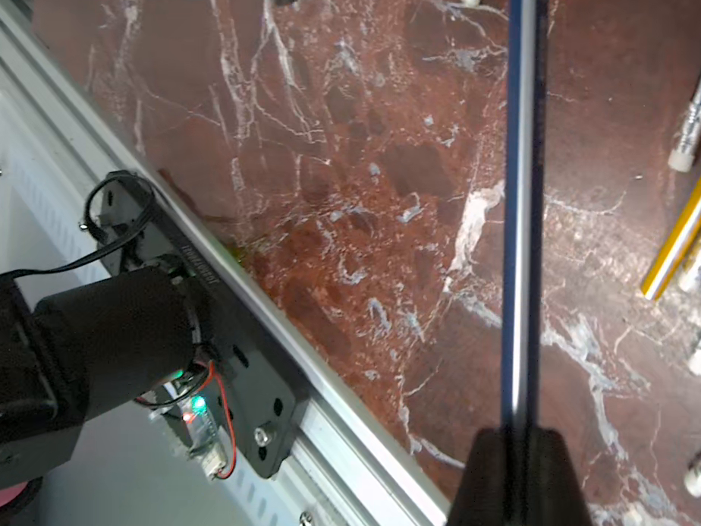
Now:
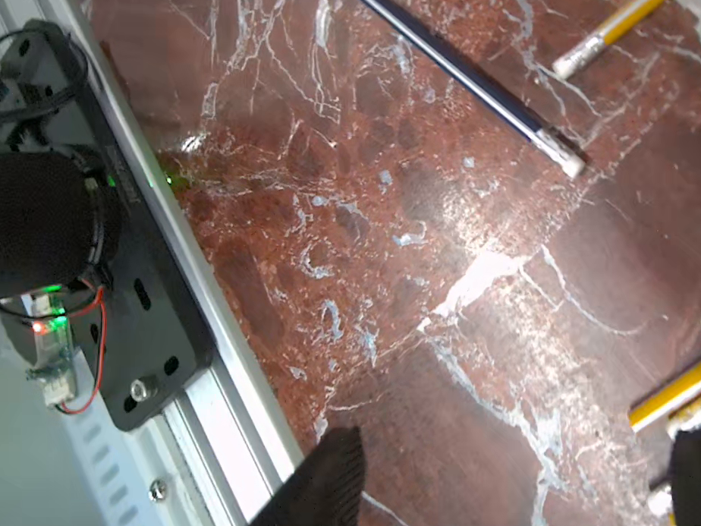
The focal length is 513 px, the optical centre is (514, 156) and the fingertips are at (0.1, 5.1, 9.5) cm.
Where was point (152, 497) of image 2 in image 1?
out of view
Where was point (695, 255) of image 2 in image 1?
[642, 102]
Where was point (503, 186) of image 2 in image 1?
[462, 127]
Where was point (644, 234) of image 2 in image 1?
[591, 106]
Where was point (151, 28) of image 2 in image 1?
[181, 138]
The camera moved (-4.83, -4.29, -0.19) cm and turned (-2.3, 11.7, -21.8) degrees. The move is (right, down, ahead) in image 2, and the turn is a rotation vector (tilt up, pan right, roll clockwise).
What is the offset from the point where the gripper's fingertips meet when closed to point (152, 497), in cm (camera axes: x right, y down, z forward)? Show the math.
Match in image 1: out of view, so can't triangulate
Depth by eye ≈ 24.7 cm
Right of the camera ≈ -17.5 cm
Down from the camera ≈ 15.4 cm
Offset = (right, down, depth) - fingertips = (-17.5, 15.4, 24.7) - (0.1, 5.1, 9.5) = (-17.6, 10.3, 15.2) cm
Between the fingers? no
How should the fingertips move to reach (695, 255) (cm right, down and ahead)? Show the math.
Match in image 1: (642, 102)
Lens distortion: small
Corrected for the turn = (642, 102) rotated by (2.3, -11.7, 21.8) degrees = (552, 114)
Shift in x = 552 - 695 = -143 px
Pixels from centre = 552 - 514 = 38 px
Depth = (focal length × move right - pixels from centre × move ahead) / shift = (513 × (-4.83) - 38 × (-0.19)) / (-143) = (-2477.79 - (-7.22)) / (-143) = -2470.57 / (-143) = 17.3 cm
Right of the camera ≈ 6.1 cm
Down from the camera ≈ 3.1 cm
Offset = (right, down, depth) - fingertips = (6.1, 3.1, 17.3) - (0.1, 5.1, 9.5) = (6.0, -2.0, 7.8) cm
Between the fingers? no
